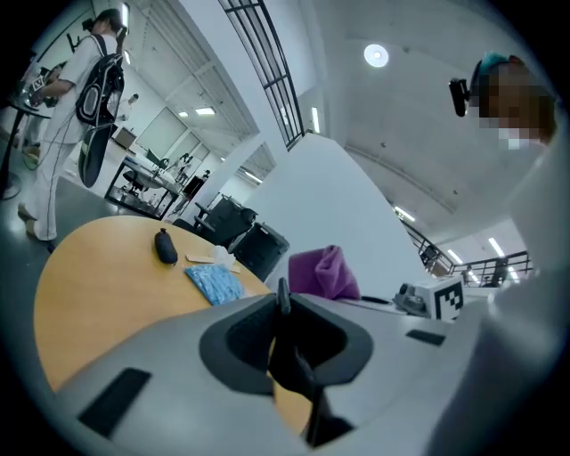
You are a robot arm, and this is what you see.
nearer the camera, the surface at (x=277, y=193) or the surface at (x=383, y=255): the surface at (x=383, y=255)
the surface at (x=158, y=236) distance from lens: 0.4m
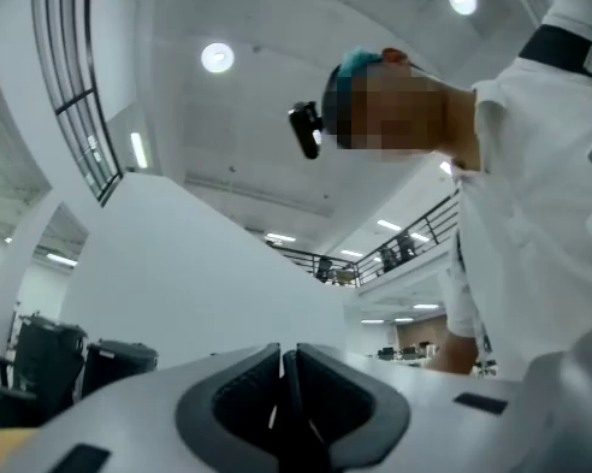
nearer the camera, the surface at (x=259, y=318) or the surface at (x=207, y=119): the surface at (x=259, y=318)
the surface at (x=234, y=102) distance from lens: 3.9m
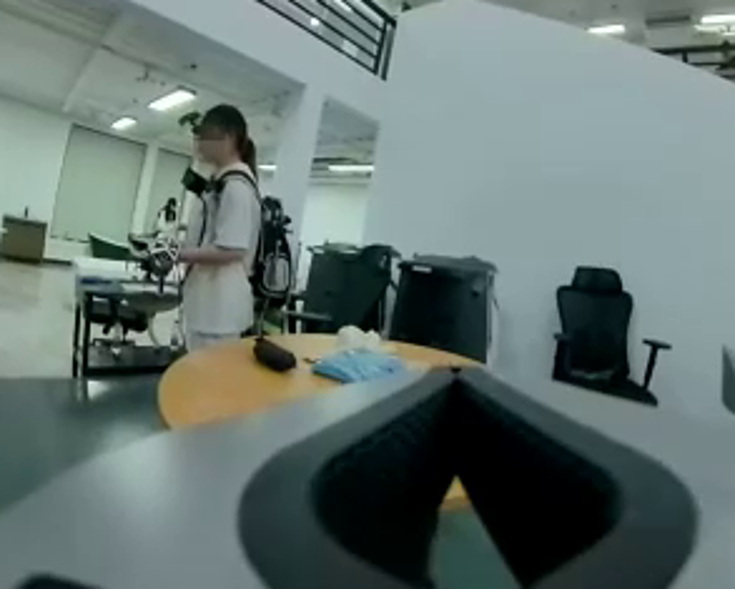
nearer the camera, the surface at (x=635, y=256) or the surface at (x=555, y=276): the surface at (x=635, y=256)
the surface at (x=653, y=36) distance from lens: 4.5m
